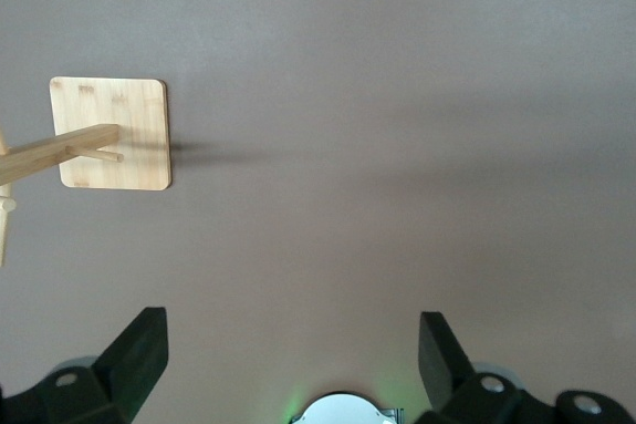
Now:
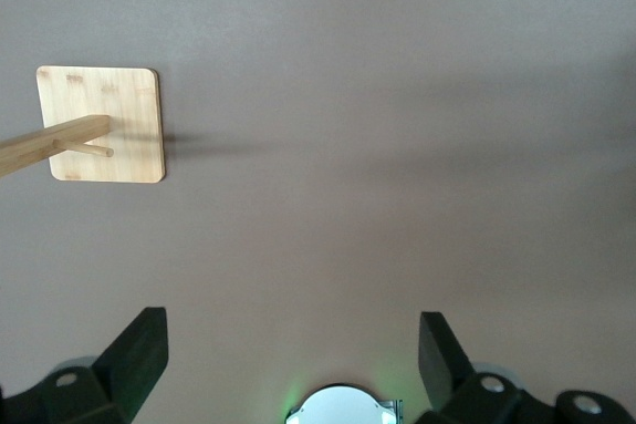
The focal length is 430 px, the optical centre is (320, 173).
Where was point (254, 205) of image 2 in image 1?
[258, 212]
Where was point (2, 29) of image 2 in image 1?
[19, 42]
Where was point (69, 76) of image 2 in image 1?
[80, 87]
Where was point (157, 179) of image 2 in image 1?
[163, 187]
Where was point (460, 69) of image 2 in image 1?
[457, 80]
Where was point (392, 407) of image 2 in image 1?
[393, 416]
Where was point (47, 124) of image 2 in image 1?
[58, 132]
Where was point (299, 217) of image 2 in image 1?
[301, 224]
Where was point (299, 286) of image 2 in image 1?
[300, 293]
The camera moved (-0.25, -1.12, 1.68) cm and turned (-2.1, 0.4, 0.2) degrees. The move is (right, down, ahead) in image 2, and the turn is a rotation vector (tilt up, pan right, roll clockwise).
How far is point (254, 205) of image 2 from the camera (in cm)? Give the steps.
In image 1: (258, 212)
Lens distortion: small
Without the rotation = (258, 212) rotated by (2.1, -0.4, -0.2) degrees = (255, 196)
Shift in y = 196 - 205 = -9 px, too small to triangulate
Depth ≈ 63.4 cm
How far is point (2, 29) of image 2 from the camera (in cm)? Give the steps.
In image 1: (19, 42)
Lens distortion: small
Without the rotation = (19, 42) rotated by (2.1, -0.4, -0.2) degrees = (10, 25)
Shift in x = 10 - 2 = 8 px, too small to triangulate
Depth ≈ 56.6 cm
